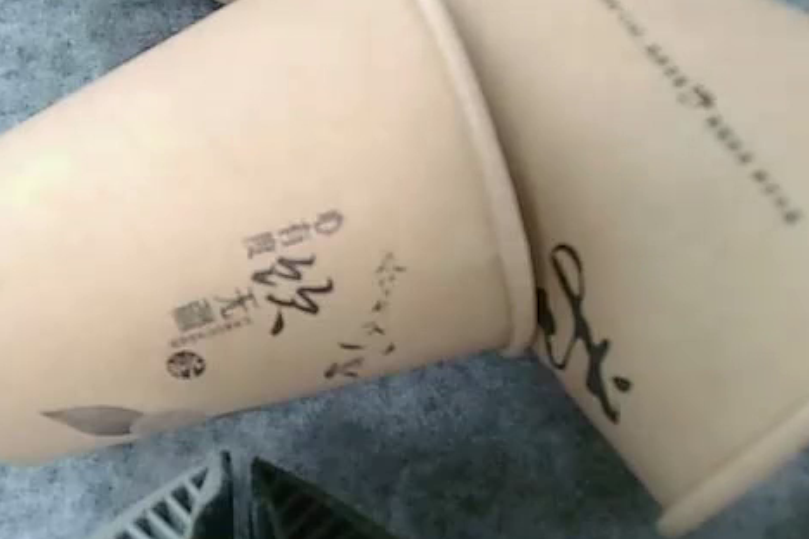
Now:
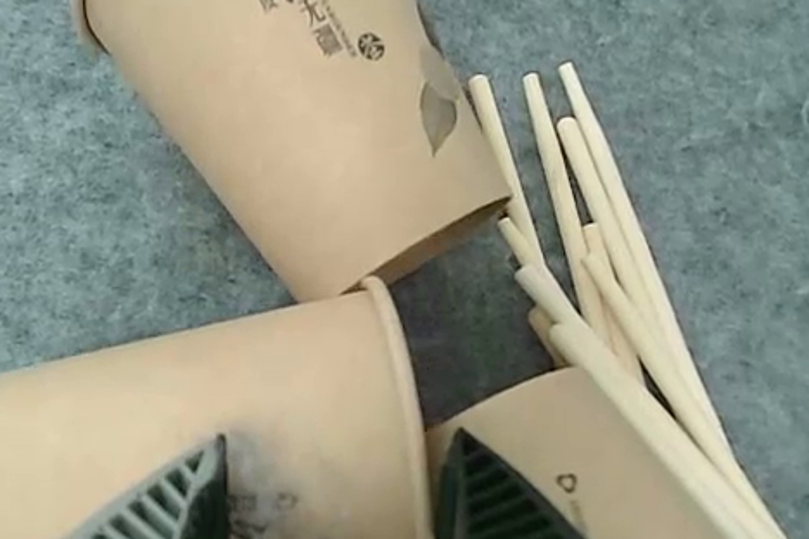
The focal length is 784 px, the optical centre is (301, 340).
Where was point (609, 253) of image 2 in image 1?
out of view
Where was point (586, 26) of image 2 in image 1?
out of view
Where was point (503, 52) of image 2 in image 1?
out of view
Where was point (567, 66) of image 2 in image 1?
out of view
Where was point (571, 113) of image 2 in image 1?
out of view
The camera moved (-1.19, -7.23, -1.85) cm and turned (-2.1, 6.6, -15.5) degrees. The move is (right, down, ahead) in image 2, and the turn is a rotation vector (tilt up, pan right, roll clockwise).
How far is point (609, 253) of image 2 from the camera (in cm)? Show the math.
Match in image 1: out of view, so can't triangulate
Estimated depth ≈ 19.3 cm
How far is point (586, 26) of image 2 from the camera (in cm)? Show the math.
Match in image 1: out of view, so can't triangulate
Estimated depth ≈ 22.7 cm
